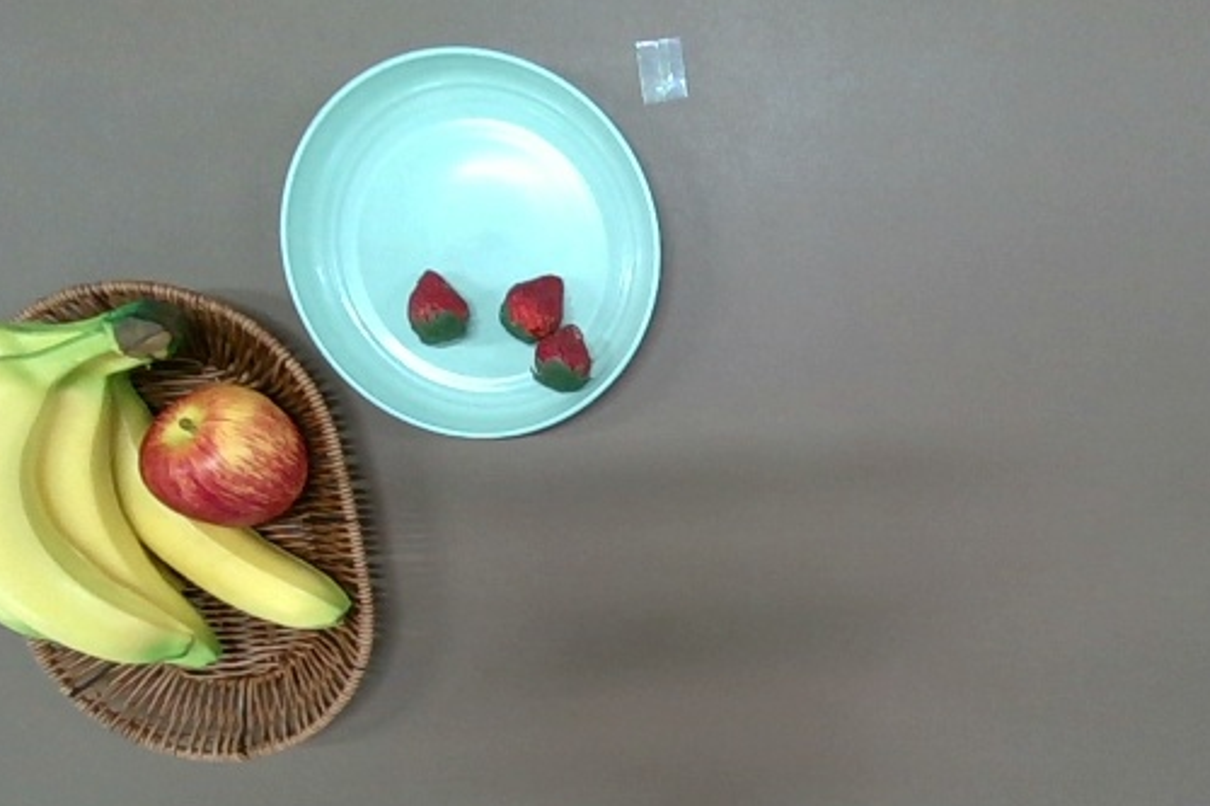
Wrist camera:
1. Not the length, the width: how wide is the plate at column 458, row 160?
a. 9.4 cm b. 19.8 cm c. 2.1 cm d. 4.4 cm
b
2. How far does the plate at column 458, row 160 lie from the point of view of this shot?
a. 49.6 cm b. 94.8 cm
a
